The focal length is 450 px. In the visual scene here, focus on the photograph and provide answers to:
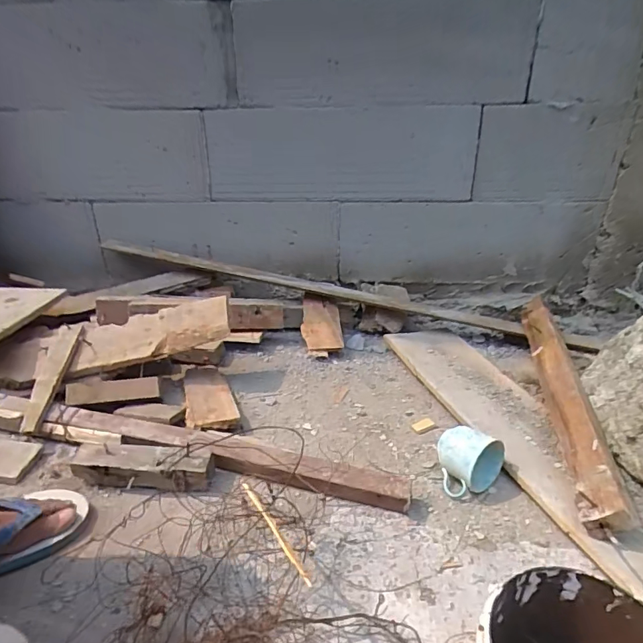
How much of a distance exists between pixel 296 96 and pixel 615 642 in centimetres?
102.2

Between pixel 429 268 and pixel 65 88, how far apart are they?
96.7cm

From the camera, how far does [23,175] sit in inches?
45.26

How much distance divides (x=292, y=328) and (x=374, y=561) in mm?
636

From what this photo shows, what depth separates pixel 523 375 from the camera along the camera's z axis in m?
0.878

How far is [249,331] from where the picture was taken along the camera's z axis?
3.386 feet

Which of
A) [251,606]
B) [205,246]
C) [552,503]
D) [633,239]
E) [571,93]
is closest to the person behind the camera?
[251,606]

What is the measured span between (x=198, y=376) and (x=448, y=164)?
690 mm

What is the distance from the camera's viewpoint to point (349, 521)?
610mm

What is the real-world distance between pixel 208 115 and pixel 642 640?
3.731 feet

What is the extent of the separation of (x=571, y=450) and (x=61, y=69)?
131.7cm

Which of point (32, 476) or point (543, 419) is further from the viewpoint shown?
point (543, 419)

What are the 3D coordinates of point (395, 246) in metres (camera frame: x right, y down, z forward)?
(0.178, -0.180, 1.089)

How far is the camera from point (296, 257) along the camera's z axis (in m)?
1.151

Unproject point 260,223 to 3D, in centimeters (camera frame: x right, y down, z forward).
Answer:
(-15.3, -24.6, 113.0)

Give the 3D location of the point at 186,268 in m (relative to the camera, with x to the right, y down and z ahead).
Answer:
(-0.338, -0.132, 1.132)

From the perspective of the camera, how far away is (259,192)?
1111 millimetres

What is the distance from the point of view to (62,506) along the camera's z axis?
60.7 cm

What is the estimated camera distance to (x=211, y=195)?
3.713 feet

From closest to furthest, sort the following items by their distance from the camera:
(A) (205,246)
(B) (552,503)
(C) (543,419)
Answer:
(B) (552,503) → (C) (543,419) → (A) (205,246)

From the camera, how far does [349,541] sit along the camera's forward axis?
1.916ft

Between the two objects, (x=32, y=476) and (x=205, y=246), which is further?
(x=205, y=246)
